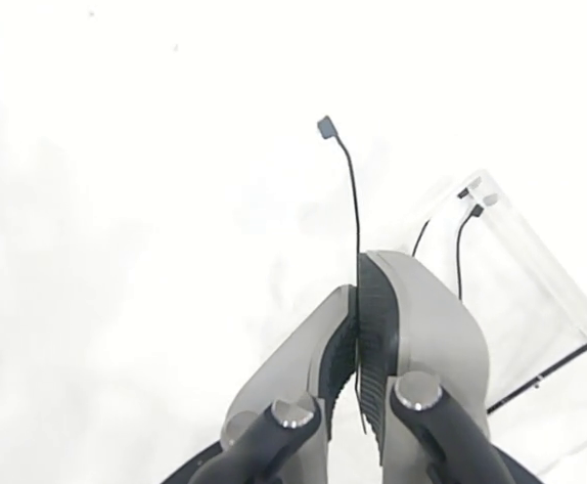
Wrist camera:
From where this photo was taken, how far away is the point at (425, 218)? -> 171 millimeters
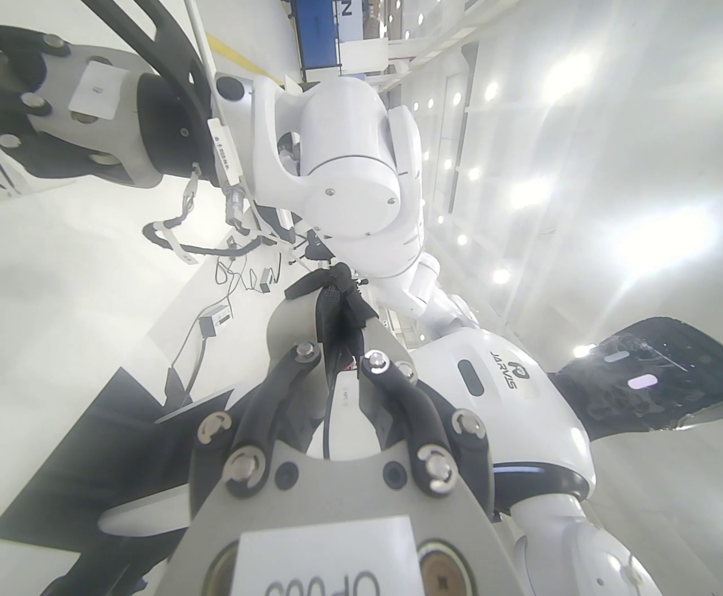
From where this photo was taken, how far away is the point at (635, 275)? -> 2831 millimeters
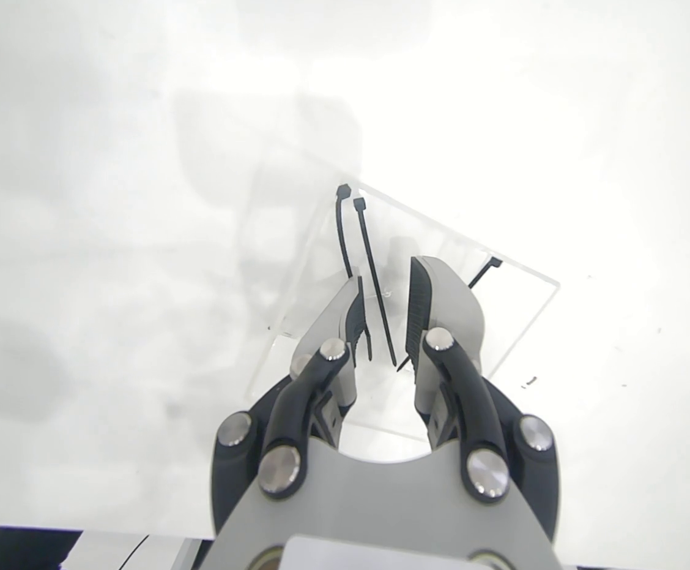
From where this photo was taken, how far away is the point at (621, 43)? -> 91 millimeters
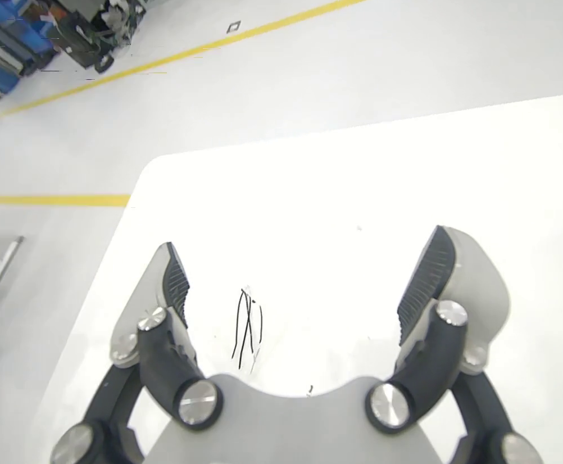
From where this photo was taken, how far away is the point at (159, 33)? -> 2695 millimeters
